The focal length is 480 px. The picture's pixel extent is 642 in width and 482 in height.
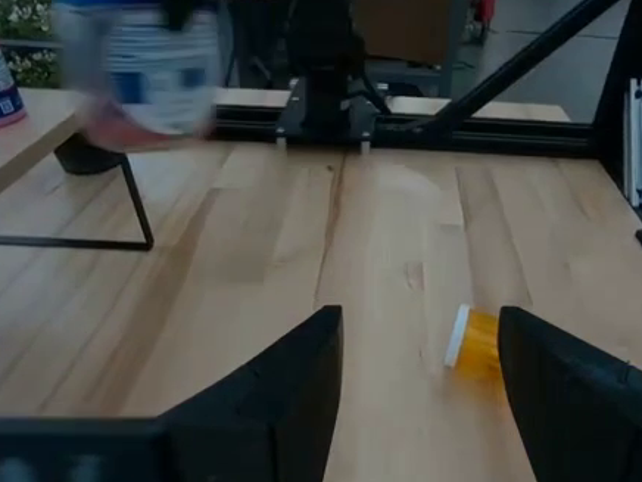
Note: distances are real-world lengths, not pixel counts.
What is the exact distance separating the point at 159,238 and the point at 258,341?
0.563 feet

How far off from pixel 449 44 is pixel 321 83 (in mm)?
1901

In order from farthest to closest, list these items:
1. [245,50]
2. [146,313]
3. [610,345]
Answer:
[245,50], [146,313], [610,345]

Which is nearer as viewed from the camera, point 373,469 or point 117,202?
point 373,469

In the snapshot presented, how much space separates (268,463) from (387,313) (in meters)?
0.339

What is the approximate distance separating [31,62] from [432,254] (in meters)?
0.402

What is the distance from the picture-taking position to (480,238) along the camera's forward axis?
466mm

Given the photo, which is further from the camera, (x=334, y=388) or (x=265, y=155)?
(x=265, y=155)

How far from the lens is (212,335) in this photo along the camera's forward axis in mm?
379

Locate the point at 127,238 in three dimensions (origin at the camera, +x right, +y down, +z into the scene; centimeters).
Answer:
(-18.2, -0.2, 48.3)

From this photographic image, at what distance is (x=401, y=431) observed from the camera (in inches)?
12.02

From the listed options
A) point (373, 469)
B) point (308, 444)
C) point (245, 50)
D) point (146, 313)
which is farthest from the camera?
point (245, 50)

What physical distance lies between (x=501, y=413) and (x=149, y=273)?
1.028 ft

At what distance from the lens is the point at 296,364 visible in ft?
0.249

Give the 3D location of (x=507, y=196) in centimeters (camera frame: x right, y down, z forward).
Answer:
(21.3, -5.1, 52.4)

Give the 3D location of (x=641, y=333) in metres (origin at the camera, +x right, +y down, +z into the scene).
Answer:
(0.261, 0.076, 0.355)

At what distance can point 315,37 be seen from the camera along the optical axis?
544 millimetres

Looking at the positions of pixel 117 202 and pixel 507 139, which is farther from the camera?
pixel 507 139

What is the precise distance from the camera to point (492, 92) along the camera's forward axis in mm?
565

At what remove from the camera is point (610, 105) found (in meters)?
0.553

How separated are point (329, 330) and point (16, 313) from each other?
1.304ft

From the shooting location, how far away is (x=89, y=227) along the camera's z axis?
49.9 cm

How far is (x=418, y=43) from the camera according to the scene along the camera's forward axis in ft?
7.378
